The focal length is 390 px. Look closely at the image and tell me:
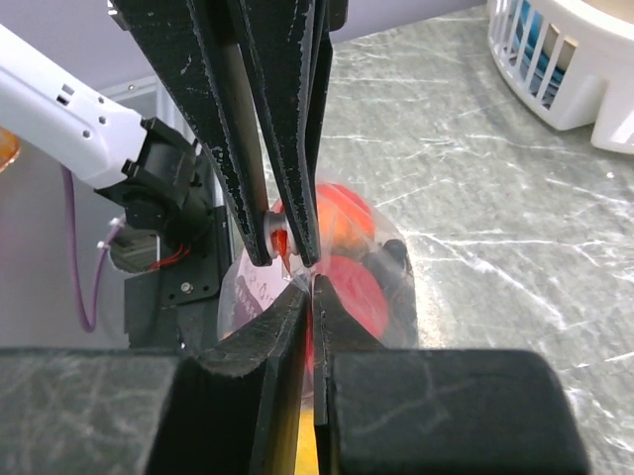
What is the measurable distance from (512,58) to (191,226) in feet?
1.397

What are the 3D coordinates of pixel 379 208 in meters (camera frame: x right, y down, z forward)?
(0.064, -0.032, 0.451)

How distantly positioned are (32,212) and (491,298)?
590 mm

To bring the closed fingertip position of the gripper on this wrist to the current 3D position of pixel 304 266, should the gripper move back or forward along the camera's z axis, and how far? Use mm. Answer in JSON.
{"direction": "back", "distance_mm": 24}

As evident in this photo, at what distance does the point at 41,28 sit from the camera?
52.4cm

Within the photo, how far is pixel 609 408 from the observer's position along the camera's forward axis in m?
0.332

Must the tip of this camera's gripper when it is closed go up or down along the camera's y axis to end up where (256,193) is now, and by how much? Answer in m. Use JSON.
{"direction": "up", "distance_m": 0.030}

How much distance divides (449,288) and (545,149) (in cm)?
20.9

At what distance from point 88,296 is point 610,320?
1.817ft

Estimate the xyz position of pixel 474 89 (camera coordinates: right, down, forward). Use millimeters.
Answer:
(195, -191, 506)

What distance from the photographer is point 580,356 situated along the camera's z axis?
0.353 m

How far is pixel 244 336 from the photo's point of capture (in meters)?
0.086

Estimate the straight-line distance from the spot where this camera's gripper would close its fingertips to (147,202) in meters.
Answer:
0.260

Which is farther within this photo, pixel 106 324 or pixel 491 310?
pixel 106 324

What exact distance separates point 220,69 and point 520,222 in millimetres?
406

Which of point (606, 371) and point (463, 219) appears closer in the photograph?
point (606, 371)

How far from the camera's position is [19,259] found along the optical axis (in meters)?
0.494

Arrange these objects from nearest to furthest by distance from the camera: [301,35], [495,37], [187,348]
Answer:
[301,35]
[187,348]
[495,37]

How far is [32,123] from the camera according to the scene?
0.929ft

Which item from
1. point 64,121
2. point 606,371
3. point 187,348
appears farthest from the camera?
point 187,348

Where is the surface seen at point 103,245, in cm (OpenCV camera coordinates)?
(-27.0, 1.3, 47.3)

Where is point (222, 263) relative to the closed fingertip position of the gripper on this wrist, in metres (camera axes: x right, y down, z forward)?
(-0.111, 0.013, 0.293)

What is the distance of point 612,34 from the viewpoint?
31.3 centimetres

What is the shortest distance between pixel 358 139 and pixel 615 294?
0.325m

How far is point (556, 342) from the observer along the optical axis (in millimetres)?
361

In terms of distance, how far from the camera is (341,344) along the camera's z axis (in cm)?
8.1

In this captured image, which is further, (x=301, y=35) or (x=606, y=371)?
(x=606, y=371)
